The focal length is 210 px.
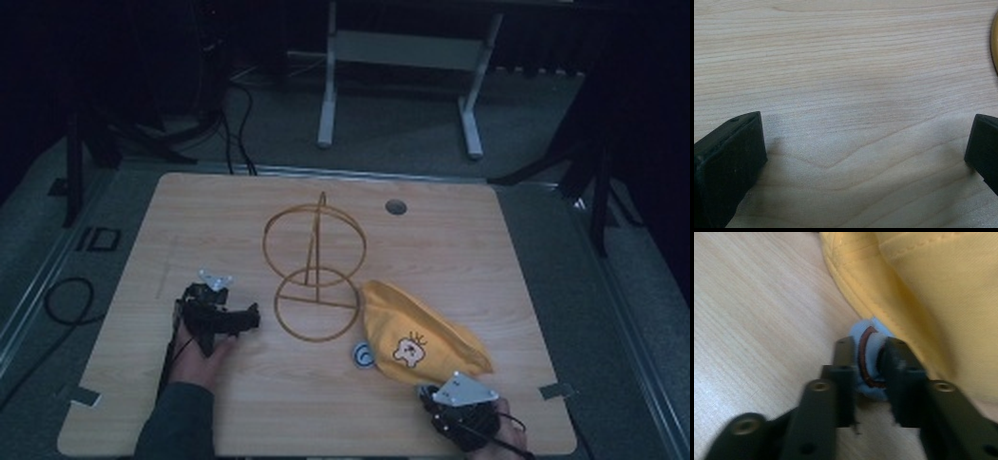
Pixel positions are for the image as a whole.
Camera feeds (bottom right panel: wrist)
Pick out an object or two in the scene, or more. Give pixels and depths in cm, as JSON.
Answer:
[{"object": "round light-blue tag", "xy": [869, 370], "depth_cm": 9.4}]

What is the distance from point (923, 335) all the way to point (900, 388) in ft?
0.199

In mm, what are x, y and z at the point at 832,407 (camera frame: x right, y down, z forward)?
(-4, 18, 61)

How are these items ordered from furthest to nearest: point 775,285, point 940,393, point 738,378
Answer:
point 775,285, point 738,378, point 940,393

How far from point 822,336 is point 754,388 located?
4.6 centimetres

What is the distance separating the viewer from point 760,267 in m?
0.135

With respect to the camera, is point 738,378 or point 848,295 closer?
point 738,378

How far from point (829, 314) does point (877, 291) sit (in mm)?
36

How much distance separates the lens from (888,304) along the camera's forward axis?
0.434 feet

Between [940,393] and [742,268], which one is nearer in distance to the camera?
[940,393]

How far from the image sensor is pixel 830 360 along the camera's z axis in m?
0.116

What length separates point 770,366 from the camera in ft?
0.365

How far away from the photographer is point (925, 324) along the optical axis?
0.124 m

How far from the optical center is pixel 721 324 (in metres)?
0.117

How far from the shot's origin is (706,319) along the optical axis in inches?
4.62

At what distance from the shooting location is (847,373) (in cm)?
7.4

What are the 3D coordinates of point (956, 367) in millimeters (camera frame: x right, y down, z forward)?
(62, 12, 114)
